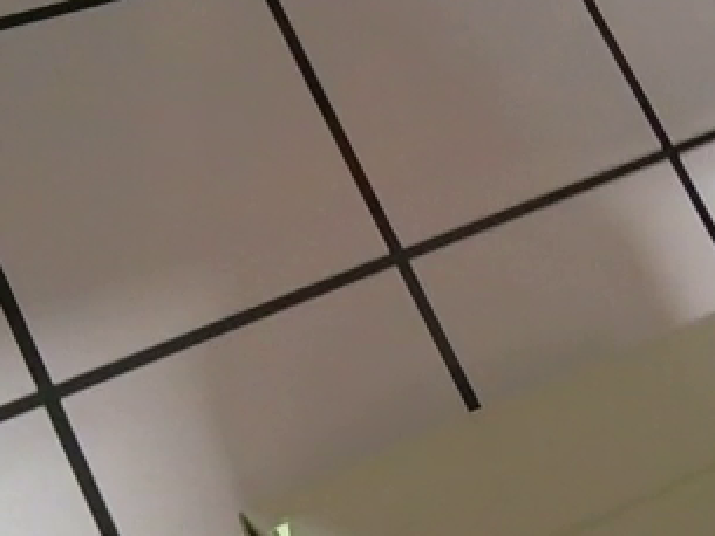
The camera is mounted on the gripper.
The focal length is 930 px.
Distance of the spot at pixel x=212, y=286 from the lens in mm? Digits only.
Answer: 250
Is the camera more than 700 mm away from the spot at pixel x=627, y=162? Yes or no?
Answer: No.
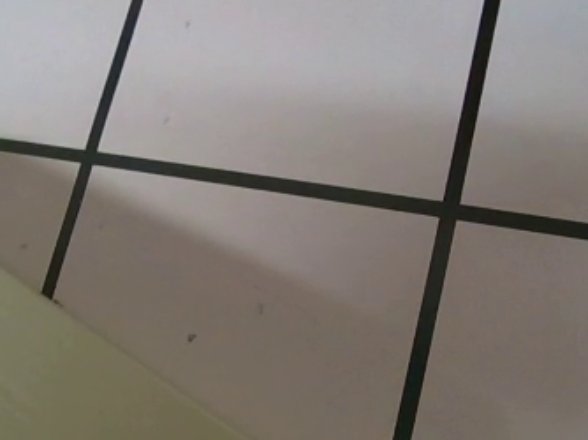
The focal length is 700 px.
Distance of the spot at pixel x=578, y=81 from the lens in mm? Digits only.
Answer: 174
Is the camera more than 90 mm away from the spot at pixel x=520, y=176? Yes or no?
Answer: Yes.
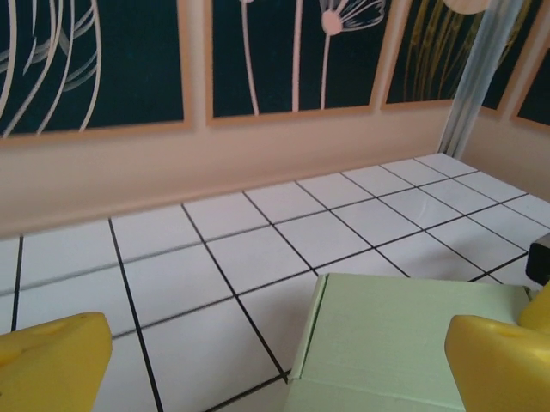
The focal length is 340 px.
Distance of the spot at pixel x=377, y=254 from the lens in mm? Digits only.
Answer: 442
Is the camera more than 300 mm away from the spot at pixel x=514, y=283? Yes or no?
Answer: Yes.
